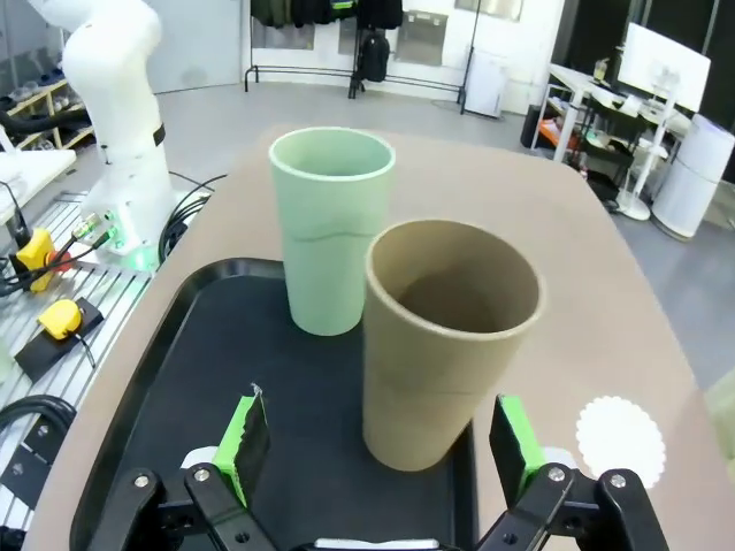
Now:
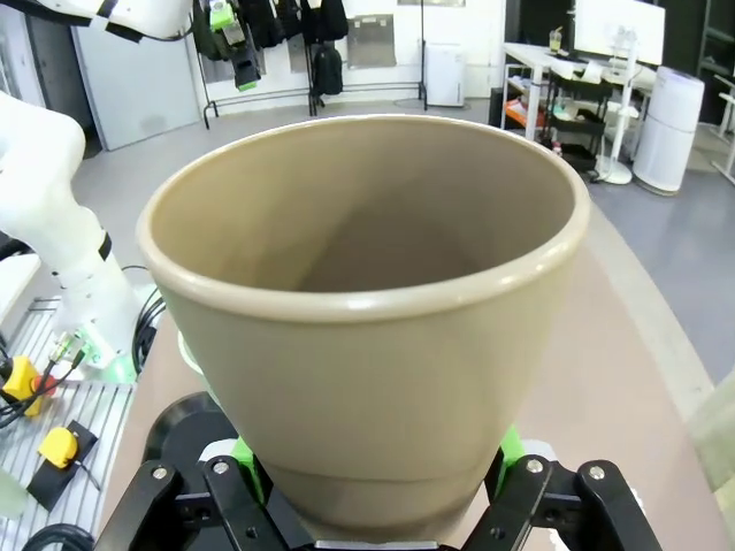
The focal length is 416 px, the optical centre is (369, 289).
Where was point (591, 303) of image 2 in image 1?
[615, 265]
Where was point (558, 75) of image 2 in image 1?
[597, 102]
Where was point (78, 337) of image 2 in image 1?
[107, 218]
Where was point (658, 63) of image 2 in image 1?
[695, 110]
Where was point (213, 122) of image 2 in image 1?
[252, 86]
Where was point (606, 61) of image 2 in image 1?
[645, 100]
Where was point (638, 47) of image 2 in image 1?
[679, 91]
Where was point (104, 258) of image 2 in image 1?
[156, 143]
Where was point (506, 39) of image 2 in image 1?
[553, 61]
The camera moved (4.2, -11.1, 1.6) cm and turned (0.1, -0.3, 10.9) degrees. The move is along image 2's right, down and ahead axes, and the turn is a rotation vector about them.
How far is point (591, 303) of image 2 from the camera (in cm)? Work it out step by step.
Same point in image 1: (615, 265)
Lens distortion: too large to triangulate
Depth by eye ≈ 47.2 cm
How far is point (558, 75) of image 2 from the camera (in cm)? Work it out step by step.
Same point in image 1: (597, 102)
Lens distortion: too large to triangulate
Depth by eye ≈ 207.7 cm
